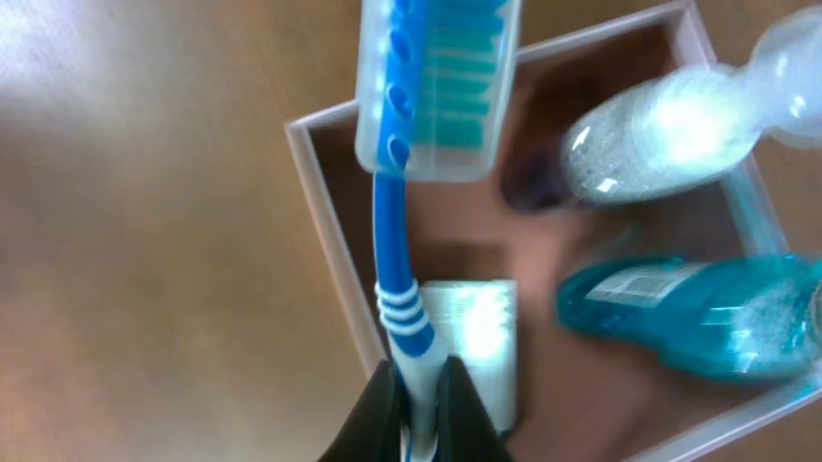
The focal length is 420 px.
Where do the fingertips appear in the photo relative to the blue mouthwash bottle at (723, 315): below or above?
Below
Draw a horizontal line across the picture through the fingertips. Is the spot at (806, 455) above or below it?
Below
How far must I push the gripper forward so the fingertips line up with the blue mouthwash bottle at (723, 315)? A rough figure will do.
About 5 cm
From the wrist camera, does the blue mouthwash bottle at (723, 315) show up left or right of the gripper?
Right
